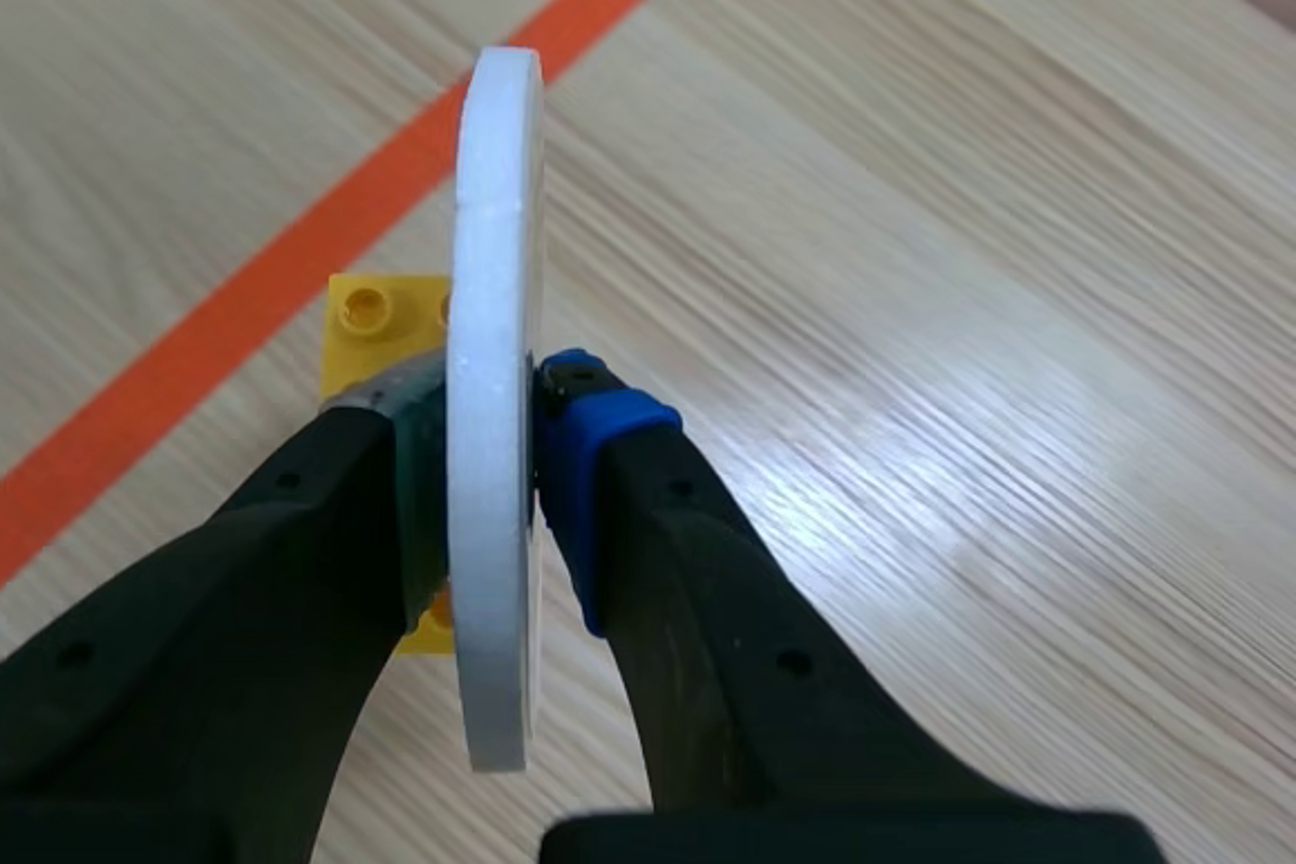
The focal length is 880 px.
How long is the white disc, measured along its longest visible side?
~8.2 cm
What's the range from the camera to the white disc?
~9.6 cm
